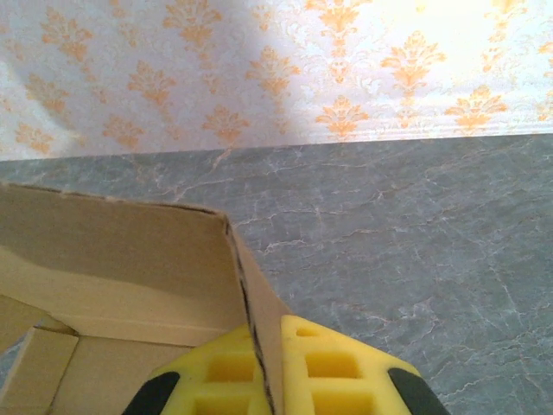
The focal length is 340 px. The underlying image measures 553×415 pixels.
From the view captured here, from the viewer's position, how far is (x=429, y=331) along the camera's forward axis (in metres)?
0.257

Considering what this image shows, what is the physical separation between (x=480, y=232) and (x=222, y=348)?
0.305 metres

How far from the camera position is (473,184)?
0.344 metres

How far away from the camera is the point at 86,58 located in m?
0.372

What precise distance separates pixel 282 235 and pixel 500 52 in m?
0.273

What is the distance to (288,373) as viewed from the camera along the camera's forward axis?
63mm

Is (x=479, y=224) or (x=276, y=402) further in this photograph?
(x=479, y=224)

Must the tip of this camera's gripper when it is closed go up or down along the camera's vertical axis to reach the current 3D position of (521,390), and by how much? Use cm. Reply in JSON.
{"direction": "down", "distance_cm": 8.9}

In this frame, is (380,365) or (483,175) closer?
(380,365)

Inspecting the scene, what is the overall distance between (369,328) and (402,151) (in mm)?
214

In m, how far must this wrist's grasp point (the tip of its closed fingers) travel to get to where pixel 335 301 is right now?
0.203

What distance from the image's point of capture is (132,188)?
42.1 cm

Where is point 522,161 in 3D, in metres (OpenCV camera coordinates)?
(0.256, -0.046, 0.353)

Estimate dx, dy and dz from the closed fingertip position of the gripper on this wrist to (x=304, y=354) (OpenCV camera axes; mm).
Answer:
(5, -4, -23)

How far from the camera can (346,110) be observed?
0.384m

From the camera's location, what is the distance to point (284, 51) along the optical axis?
34.2cm

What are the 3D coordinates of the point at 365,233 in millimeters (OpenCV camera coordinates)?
(83, 28, 325)

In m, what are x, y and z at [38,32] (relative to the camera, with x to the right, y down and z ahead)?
(-0.257, -0.183, 0.356)

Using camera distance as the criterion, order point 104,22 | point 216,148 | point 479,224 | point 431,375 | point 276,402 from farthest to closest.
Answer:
point 216,148 → point 104,22 → point 479,224 → point 431,375 → point 276,402

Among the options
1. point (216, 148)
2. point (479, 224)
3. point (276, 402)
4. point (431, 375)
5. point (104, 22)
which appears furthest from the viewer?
point (216, 148)

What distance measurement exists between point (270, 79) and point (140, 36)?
140 millimetres

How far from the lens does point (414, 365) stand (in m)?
0.244

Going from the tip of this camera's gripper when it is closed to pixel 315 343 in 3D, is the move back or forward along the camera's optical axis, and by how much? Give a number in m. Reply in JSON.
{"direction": "back", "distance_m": 0.020}

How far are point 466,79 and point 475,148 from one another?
0.078 metres

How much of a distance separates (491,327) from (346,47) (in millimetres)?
276

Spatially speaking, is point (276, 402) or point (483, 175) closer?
point (276, 402)

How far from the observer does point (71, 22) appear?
0.345m
